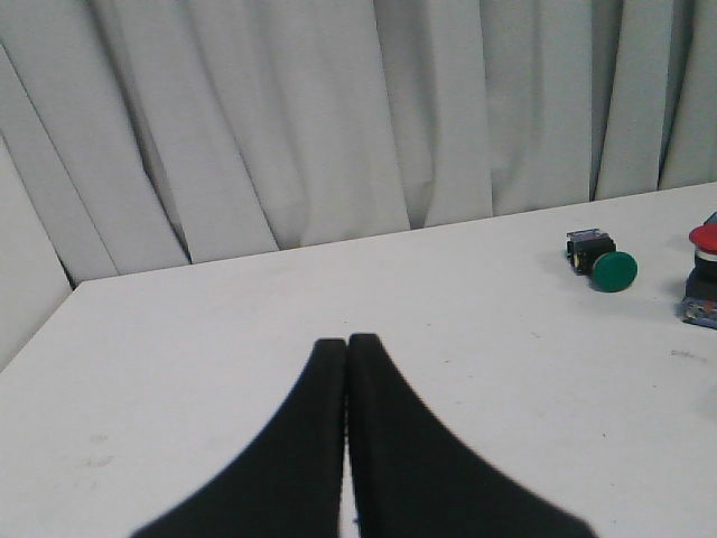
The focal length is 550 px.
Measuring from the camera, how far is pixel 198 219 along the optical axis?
0.670m

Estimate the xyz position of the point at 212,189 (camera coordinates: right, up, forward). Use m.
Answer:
(-0.174, 0.064, 0.652)

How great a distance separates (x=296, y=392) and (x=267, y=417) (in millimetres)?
363

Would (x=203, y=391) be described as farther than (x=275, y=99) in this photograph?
No

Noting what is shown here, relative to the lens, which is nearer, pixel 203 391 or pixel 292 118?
pixel 203 391

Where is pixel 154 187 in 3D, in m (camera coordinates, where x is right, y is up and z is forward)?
(-0.251, 0.069, 0.676)

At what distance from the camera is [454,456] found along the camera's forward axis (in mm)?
73

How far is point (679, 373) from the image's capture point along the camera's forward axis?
0.407 metres

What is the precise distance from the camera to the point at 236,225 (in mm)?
677

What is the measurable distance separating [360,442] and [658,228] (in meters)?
0.617

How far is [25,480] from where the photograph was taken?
1.373 ft

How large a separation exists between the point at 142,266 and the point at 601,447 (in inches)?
22.28

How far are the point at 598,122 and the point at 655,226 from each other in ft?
0.436

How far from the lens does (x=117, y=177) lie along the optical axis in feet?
2.115

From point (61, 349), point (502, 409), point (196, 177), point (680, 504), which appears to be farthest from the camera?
point (196, 177)

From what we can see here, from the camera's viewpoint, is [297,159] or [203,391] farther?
[297,159]

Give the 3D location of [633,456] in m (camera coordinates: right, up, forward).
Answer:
(0.172, -0.133, 0.346)

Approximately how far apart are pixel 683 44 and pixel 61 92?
669 mm

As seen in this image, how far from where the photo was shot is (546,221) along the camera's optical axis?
2.164 ft

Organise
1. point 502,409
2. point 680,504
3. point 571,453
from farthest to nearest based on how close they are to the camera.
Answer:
point 502,409
point 571,453
point 680,504

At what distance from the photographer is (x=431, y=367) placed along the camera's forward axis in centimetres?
45.7

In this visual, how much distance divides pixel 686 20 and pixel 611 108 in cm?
11.1

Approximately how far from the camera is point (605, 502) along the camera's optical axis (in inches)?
12.63
